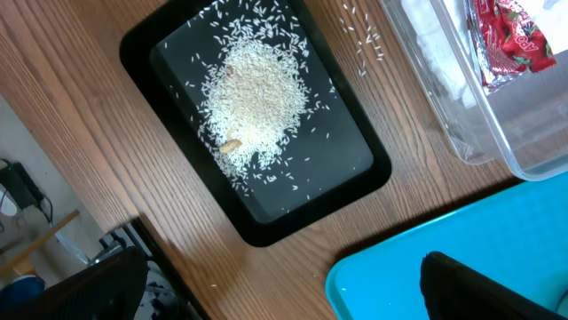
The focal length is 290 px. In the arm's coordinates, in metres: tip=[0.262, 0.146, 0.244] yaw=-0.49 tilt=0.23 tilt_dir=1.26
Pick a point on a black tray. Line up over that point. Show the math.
Black tray: pixel (346, 170)
Where the gripper would land: (294, 140)
Error right in the image ~ 0.064 m
Error up in the image ~ -0.035 m
Image right, in the arm's axes = (cos(yaw), sin(yaw)) = (cos(-0.49), sin(-0.49)) = (0.882, -0.471)
Image up, in the arm's axes = (-sin(yaw), cos(yaw)) = (0.471, 0.882)
Move = error right * image right + error up * image up = 0.064 * (0.882, -0.471) + (-0.035) * (0.471, 0.882) = (0.040, -0.061) m
New position = tip + move = (0.262, 0.146) + (0.040, -0.061) = (0.302, 0.085) m
Length of the move = sqrt(0.040**2 + (-0.061)**2) = 0.073 m
Lined up before moving (within 0.02 m)? 0.073 >= 0.02, so no
